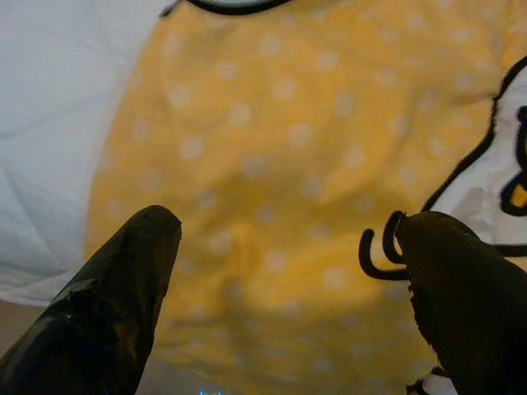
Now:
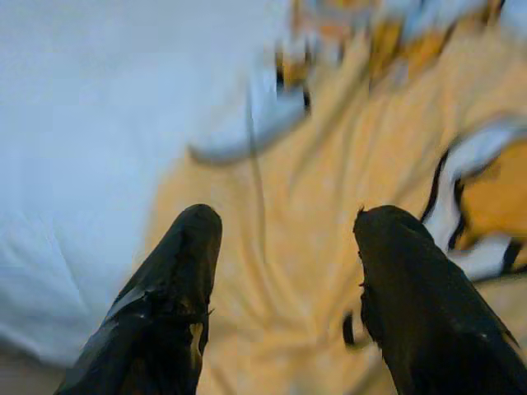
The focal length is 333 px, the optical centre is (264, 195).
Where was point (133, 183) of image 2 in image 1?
[110, 116]
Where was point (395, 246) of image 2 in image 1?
on the gripper
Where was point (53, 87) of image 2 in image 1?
out of view
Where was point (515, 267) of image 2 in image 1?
out of view
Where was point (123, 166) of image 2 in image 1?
[94, 91]
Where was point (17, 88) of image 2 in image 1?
out of view
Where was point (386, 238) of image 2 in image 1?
on the gripper
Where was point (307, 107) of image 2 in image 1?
hidden
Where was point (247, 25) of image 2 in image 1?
out of view
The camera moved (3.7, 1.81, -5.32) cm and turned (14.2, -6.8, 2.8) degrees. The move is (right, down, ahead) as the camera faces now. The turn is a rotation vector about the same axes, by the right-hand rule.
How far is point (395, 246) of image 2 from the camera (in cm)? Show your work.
Same point in image 1: it moves with the camera, so can't triangulate
Depth by eye ≈ 7.6 cm
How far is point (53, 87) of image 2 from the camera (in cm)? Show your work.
Same point in image 1: out of view, so can't triangulate
Depth by eye ≈ 37.0 cm
